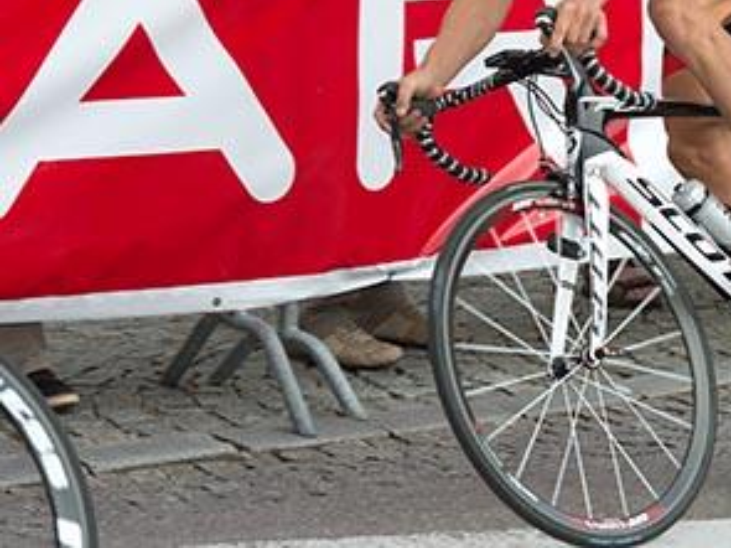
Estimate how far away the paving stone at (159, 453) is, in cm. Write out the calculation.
Opposite edges: (82, 460), (228, 443)
True span ~ 35.1 cm
Span in pixels = sqrt((228 - 82)**2 + (460 - 443)**2) = 147 px
Focal length ~ 5680 px
Distance = focal length * true span / span in pixels = 5680 * 35.1 / 147 = 1356.2 cm
